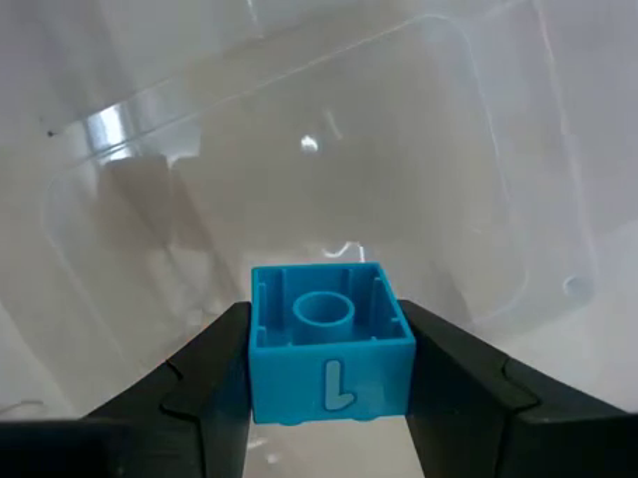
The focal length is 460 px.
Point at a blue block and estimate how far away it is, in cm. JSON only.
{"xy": [330, 341], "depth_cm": 9.3}
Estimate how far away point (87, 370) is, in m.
0.167
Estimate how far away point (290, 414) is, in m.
0.090
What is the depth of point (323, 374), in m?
0.086
